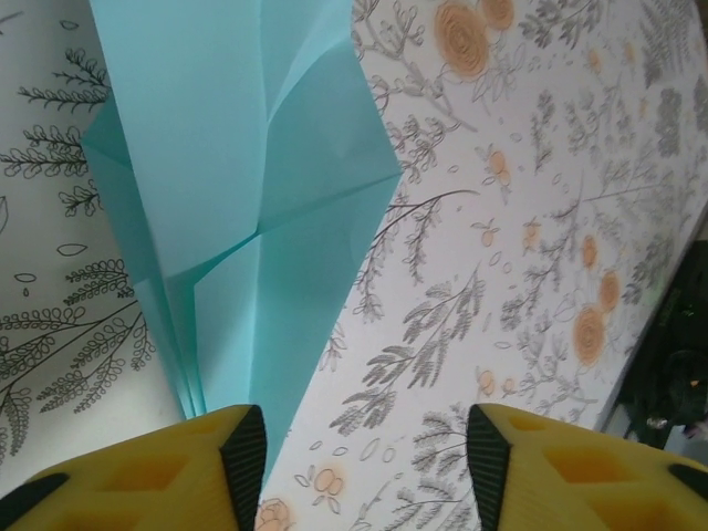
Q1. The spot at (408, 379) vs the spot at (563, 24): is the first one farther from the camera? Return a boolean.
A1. False

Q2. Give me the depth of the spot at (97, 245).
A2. The camera sees the spot at (97, 245) at a depth of 12.6 cm.

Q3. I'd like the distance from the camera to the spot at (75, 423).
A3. The distance from the camera to the spot at (75, 423) is 12.2 cm.

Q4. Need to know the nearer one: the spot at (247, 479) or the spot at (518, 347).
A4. Out of the spot at (247, 479) and the spot at (518, 347), closest to the camera is the spot at (247, 479).

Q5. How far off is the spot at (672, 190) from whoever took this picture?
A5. Relative to the camera, the spot at (672, 190) sits at a depth of 37.2 cm.

